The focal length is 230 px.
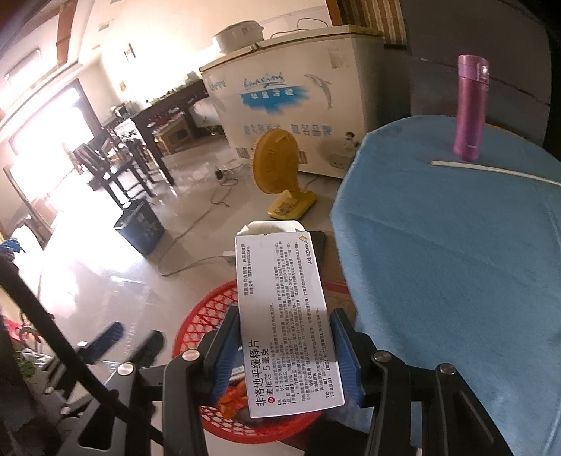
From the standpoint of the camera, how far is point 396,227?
0.268 meters

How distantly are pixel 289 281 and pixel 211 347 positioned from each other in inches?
2.26

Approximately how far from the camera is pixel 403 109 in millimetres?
1201

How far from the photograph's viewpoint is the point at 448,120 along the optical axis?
472 mm

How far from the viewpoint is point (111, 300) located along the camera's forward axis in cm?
122.0

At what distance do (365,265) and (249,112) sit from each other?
132.9 cm

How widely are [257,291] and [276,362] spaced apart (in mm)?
39

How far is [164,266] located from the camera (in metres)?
1.263

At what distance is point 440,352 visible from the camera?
5.96 inches

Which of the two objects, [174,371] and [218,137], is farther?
[218,137]

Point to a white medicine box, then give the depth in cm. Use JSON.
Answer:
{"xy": [284, 317], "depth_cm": 11.0}

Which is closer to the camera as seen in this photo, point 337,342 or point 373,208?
point 337,342

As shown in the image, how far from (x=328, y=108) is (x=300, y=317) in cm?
109.8

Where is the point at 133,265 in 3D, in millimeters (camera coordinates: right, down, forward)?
(-1053, 240, 1378)

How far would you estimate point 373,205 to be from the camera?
0.303m

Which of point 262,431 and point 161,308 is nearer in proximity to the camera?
point 262,431

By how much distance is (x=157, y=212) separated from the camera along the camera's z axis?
175.1 cm

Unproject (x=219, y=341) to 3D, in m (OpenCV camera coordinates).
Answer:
(-0.026, 0.046, 0.084)
